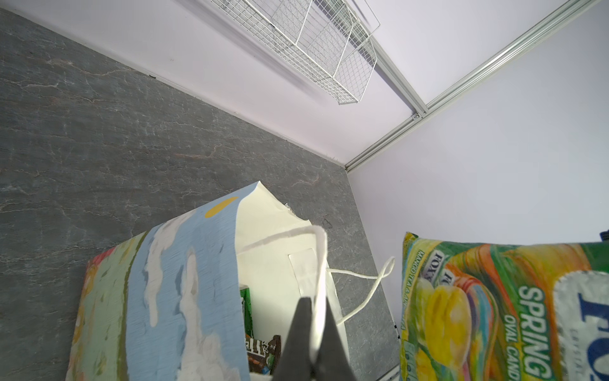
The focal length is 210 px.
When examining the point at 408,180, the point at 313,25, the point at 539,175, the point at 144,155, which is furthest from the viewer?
the point at 408,180

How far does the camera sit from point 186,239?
0.513 ft

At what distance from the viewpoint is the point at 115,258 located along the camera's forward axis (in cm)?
22.4

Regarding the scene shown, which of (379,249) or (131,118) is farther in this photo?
(379,249)

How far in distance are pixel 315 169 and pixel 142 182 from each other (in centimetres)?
54.7

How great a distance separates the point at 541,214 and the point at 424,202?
291 millimetres

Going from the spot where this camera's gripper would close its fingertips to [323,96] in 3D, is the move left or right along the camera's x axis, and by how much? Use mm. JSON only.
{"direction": "right", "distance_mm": 52}

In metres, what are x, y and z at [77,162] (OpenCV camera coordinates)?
(-0.366, -0.038, 0.340)

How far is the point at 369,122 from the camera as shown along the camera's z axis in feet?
2.774

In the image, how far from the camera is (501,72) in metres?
0.703

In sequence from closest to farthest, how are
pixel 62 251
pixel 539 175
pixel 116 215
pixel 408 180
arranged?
pixel 62 251
pixel 116 215
pixel 539 175
pixel 408 180

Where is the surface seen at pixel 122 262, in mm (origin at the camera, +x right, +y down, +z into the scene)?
(-180, 68, 208)

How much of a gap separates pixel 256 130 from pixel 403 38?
48.6 cm

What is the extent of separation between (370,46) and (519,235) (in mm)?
643

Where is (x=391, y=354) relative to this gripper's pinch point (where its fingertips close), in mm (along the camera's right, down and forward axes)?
(260, 430, 561)

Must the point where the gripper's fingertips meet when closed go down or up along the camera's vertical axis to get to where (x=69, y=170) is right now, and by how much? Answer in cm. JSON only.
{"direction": "up", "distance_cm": 7.6}

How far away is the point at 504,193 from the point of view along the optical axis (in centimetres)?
64.1

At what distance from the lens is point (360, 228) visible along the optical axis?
0.861 metres

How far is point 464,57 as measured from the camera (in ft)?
2.222

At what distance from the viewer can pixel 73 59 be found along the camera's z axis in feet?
1.328

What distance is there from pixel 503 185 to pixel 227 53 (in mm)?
860

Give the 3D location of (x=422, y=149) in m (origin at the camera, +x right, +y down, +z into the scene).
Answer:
(0.447, -0.140, 0.827)

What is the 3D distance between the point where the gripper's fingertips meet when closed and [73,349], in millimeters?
334

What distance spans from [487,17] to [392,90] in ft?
0.910

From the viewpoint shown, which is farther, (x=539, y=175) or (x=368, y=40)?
(x=539, y=175)

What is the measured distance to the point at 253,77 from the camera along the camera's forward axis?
600 mm

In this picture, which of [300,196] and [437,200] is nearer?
[300,196]
